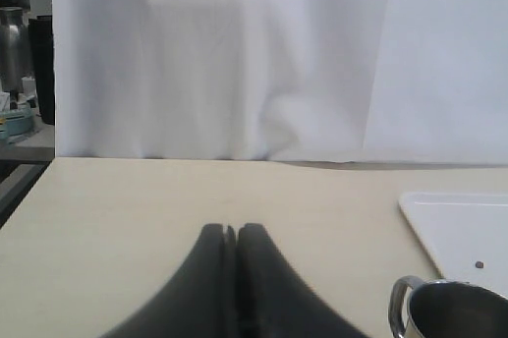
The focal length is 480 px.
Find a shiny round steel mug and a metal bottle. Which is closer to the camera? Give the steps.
Shiny round steel mug: at (465, 333), depth ~ 32.8 cm
Metal bottle: at (11, 36), depth ~ 102.3 cm
Comparison: 32.8 < 102.3
Closer: shiny round steel mug
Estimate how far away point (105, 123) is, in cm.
70.7
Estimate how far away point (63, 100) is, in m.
0.693
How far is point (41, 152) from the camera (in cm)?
78.9
